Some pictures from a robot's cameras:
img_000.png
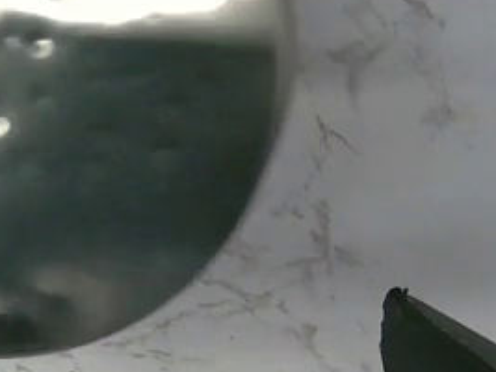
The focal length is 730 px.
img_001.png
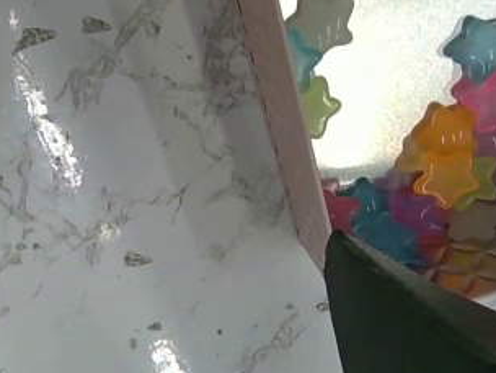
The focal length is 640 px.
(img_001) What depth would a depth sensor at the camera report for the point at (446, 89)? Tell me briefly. 236 millimeters, roughly.
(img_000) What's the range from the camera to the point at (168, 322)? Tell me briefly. 226 millimeters from the camera.
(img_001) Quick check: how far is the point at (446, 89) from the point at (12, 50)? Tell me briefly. It comes to 150 millimeters.
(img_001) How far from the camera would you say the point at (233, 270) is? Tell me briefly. Around 256 millimeters.
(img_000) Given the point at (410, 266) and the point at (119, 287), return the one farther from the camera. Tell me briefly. I think the point at (410, 266).
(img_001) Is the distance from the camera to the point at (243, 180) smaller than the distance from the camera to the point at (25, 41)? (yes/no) no
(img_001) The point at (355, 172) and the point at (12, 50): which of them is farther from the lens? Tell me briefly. I'd go with the point at (355, 172).
